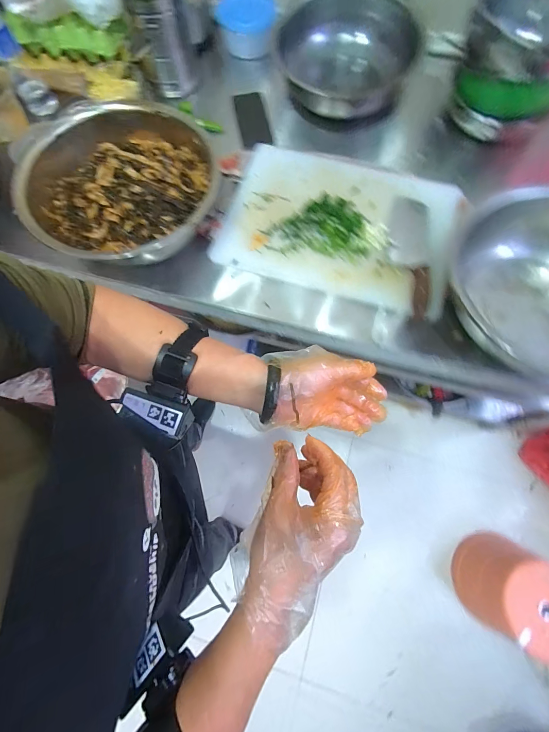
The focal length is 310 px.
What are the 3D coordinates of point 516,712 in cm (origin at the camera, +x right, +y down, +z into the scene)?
(80.8, 114.9, 106.9)

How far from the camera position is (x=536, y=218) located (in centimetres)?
51.5

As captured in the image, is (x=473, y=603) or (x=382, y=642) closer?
(x=473, y=603)

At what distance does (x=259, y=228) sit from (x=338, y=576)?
49.78 inches

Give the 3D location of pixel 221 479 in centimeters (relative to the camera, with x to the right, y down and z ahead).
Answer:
(-21.0, 44.4, 124.6)

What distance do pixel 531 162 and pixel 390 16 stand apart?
1.496 feet

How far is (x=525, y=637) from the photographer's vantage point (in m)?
0.91

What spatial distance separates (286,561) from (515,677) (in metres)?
1.44

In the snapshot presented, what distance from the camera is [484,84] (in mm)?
564

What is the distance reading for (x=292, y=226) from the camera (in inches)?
24.40

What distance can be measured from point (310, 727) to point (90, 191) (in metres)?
1.73

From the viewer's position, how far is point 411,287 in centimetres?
56.0

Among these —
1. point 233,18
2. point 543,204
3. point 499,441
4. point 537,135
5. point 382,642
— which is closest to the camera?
point 543,204

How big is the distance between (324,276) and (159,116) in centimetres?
48.2

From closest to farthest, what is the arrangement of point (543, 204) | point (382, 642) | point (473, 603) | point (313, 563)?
point (313, 563) → point (543, 204) → point (473, 603) → point (382, 642)

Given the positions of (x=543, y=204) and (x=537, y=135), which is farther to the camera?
(x=537, y=135)

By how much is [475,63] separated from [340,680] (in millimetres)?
1783

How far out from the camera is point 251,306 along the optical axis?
58.6cm

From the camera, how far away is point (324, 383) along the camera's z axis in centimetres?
30.4

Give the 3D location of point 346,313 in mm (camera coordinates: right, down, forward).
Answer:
(136, -101, 569)

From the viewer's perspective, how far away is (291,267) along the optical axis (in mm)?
599

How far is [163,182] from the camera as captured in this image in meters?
0.58

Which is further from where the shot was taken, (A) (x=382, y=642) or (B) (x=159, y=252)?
(A) (x=382, y=642)
